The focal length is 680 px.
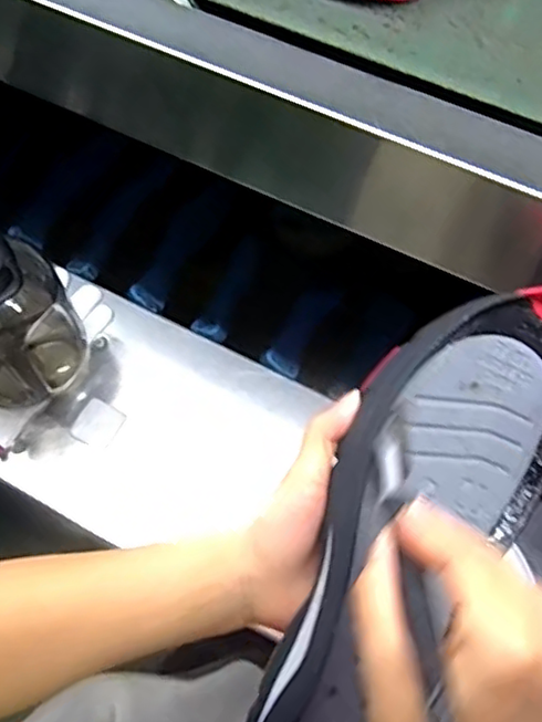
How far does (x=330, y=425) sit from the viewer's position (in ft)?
1.133

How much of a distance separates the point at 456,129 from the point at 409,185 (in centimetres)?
33.4

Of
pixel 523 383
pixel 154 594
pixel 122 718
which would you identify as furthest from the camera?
pixel 122 718

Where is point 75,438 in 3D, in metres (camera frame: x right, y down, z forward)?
(-0.186, 0.072, 0.668)

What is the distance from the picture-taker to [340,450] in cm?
34.6

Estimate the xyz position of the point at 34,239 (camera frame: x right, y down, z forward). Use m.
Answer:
(-0.271, -0.141, 0.791)

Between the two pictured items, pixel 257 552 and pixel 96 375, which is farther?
pixel 96 375

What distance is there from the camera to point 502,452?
371 millimetres

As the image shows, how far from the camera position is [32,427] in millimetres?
669

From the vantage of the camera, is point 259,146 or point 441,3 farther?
point 259,146

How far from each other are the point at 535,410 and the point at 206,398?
1.249ft

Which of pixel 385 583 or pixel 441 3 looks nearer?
pixel 385 583

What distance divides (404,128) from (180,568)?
0.248 m

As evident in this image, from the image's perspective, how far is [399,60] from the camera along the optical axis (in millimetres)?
376

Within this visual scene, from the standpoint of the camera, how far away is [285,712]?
319 millimetres

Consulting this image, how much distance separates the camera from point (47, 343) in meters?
0.666

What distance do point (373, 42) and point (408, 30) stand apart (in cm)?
2.4

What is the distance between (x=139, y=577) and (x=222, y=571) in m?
0.039

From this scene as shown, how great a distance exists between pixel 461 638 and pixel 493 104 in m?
0.273

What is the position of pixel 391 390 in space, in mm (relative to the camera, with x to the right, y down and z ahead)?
(61, 15, 344)

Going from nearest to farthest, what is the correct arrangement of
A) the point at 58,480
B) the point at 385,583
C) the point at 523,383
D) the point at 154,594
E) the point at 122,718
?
the point at 385,583
the point at 154,594
the point at 523,383
the point at 122,718
the point at 58,480

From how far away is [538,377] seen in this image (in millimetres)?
368

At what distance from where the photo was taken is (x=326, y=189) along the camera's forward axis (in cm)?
70.2
